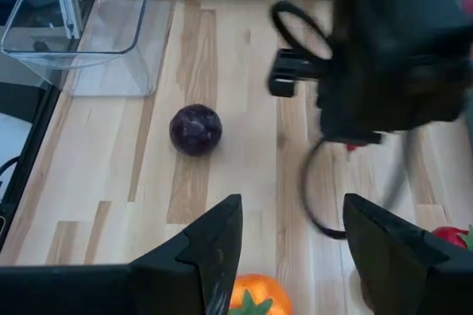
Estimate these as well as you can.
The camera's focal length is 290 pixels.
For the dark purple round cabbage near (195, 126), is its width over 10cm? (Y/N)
N.
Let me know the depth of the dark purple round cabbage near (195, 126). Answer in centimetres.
~33.8cm.
